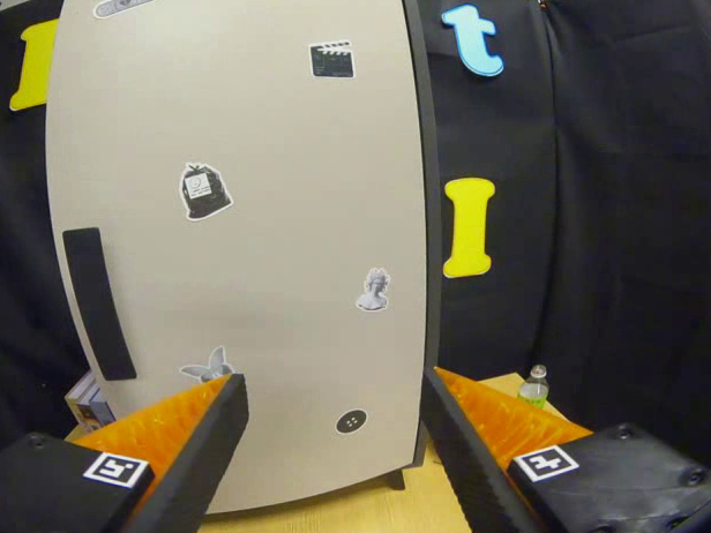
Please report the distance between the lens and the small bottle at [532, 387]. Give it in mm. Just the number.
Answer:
603
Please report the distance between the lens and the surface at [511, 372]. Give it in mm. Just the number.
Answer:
1138
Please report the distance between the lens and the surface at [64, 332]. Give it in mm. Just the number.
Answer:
685
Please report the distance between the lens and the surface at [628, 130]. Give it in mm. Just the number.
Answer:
719
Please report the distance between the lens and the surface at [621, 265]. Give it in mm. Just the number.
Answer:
821
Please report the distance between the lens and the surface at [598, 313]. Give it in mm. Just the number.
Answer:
908
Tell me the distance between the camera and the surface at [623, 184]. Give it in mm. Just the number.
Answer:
774
